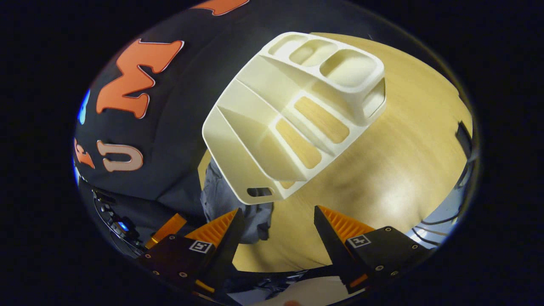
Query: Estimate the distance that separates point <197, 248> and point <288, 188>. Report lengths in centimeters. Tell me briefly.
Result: My estimate is 28.6 centimeters.
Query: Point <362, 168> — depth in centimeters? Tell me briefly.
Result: 23.5 centimeters from the camera.
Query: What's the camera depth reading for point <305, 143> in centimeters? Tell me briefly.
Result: The depth is 30.7 centimeters.
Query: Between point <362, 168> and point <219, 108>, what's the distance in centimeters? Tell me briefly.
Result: Around 33.2 centimeters, point to point.
